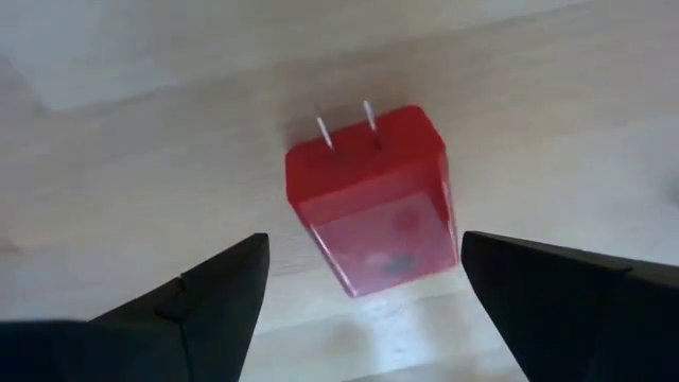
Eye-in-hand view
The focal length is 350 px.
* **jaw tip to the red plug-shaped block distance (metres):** 0.027
